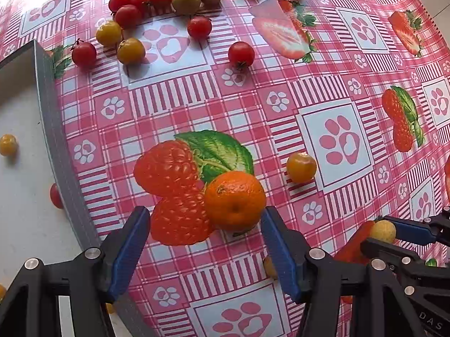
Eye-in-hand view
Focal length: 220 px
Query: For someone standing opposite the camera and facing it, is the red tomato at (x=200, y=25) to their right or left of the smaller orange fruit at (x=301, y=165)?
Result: Right
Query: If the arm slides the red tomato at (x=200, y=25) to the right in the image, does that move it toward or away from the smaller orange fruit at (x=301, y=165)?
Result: Toward
